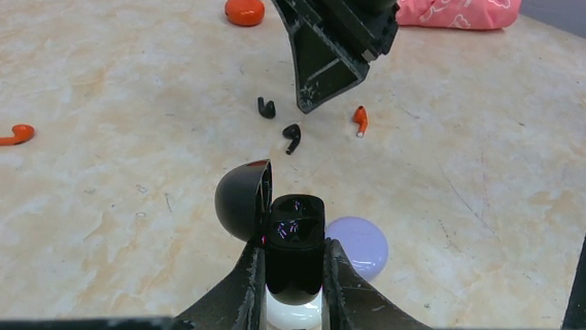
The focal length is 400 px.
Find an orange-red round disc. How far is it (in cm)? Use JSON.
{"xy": [245, 10], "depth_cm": 48.0}
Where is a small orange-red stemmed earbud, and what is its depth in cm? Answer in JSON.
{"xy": [24, 132], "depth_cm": 32.9}
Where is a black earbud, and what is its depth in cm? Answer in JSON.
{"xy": [291, 132], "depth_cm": 37.2}
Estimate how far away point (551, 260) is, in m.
0.317
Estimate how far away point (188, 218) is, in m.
0.303
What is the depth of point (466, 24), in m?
0.537
